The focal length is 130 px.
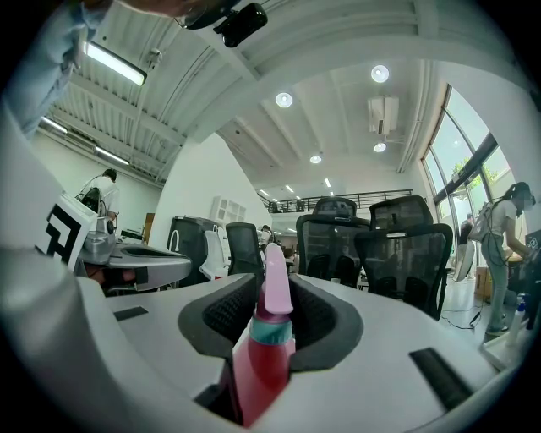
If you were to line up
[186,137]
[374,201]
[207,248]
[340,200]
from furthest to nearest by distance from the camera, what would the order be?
[374,201] → [186,137] → [207,248] → [340,200]

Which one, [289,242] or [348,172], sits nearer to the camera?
[348,172]

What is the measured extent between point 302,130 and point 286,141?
0.951 m

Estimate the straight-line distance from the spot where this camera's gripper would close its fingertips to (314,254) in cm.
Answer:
73.4

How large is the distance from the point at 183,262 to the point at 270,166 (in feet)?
24.167

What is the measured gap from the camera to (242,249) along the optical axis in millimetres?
1061

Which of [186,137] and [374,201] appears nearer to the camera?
[186,137]

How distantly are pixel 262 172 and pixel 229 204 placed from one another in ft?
14.389

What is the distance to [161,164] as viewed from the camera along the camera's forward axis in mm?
2961

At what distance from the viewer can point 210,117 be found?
1.513 m

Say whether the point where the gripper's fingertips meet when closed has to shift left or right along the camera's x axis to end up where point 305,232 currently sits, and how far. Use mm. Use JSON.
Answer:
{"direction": "right", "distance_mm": 216}

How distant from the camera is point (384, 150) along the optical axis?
3.798 metres

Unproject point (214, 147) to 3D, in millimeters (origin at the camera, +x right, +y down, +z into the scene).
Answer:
(-1467, -1698, 2959)

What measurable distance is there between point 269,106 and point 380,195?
16.961 feet

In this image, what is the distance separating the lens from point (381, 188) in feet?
12.744

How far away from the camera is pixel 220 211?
301.8 cm

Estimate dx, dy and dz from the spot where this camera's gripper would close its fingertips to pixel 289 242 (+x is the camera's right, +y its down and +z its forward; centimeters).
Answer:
(85.4, 128.2, 565.4)

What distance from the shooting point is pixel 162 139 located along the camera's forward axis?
203.7 cm

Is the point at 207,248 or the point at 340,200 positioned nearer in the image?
the point at 340,200

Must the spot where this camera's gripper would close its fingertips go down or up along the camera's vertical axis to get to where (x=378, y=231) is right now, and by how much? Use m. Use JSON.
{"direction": "down", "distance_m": 0.038}

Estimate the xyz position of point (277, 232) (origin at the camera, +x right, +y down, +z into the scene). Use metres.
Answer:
(0.310, 0.882, 5.909)

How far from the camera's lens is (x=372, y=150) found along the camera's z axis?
13.359 feet

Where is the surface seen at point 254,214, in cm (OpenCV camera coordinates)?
(-55.4, 4.2, 437.0)

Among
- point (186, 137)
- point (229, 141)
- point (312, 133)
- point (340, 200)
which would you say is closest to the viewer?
point (340, 200)

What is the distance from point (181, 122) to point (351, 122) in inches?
190.53

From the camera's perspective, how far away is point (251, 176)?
6.994 meters

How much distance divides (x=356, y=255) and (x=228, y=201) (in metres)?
3.114
